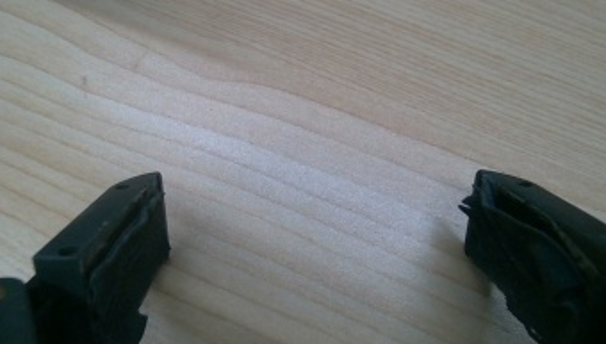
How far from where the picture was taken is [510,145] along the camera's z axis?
0.404 ft

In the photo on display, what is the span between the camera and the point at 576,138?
125mm

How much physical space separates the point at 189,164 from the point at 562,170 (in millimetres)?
112

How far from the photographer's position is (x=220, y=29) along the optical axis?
0.463 ft

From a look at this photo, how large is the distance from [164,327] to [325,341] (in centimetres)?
3.9

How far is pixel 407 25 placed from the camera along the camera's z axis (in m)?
0.146

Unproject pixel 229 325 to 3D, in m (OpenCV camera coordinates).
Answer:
(-0.018, 0.037, 0.094)

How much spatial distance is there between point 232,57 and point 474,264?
3.93 inches

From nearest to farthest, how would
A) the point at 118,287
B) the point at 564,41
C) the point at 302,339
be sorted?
the point at 118,287, the point at 302,339, the point at 564,41

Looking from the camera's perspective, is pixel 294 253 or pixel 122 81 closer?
pixel 294 253

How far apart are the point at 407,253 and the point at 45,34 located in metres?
0.146

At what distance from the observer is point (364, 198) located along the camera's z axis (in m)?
0.112

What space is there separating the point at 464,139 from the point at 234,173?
7.2 centimetres

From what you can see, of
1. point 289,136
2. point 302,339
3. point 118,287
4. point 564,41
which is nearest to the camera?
point 118,287

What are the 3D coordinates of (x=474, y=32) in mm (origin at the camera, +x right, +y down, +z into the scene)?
(64, -52, 146)

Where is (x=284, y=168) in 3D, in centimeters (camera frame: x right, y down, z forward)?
(-0.6, -0.1, 11.5)

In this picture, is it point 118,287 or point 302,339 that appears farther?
point 302,339

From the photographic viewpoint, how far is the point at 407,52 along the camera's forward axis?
14.0 cm

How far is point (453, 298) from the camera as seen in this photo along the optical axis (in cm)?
10.1

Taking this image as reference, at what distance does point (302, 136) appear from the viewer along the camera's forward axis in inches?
4.75

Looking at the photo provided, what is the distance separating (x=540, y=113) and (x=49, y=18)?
0.179 metres

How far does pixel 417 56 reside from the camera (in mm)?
139

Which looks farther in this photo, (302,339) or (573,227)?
(302,339)
